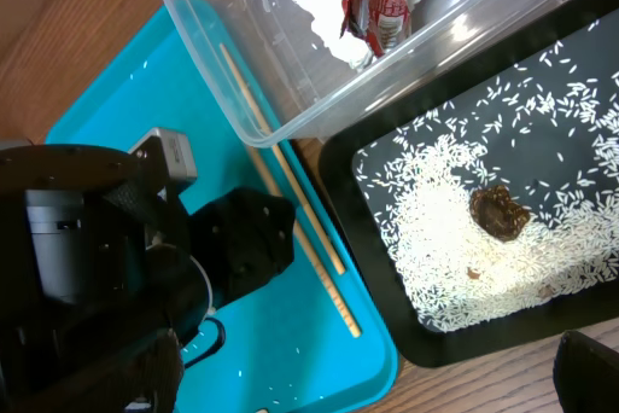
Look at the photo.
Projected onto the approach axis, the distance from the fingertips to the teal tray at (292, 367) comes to 20.4 centimetres.
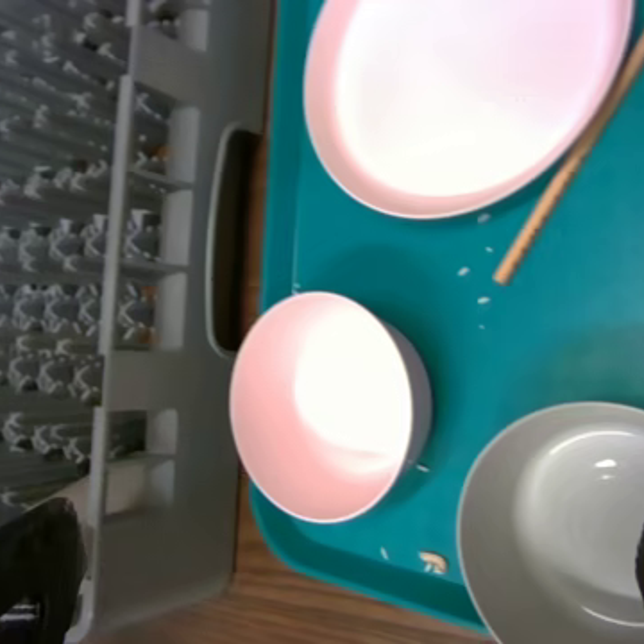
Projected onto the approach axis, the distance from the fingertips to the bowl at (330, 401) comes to 22.8 centimetres.
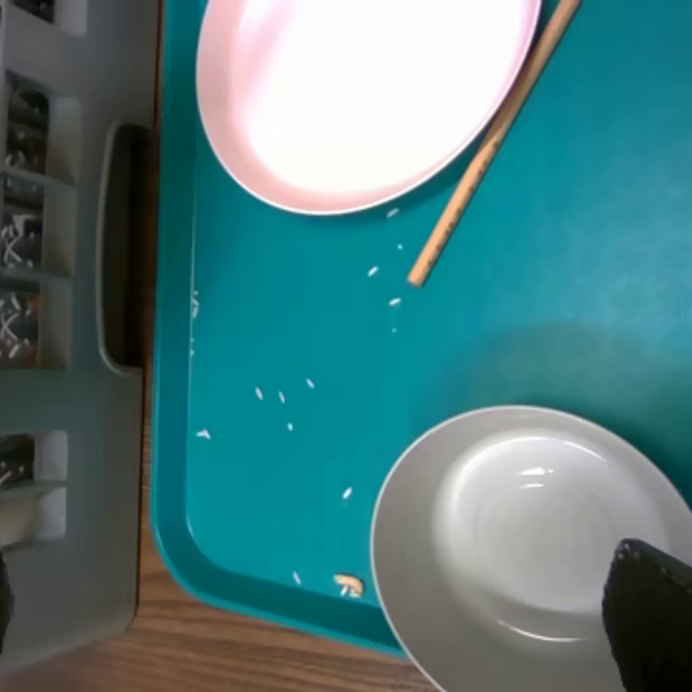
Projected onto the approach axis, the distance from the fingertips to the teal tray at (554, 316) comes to 17.7 centimetres.
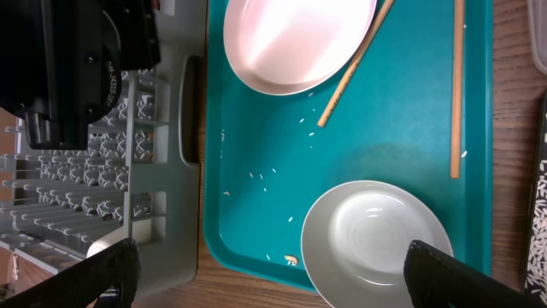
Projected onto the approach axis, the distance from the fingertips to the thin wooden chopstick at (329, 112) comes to 21.1 centimetres.
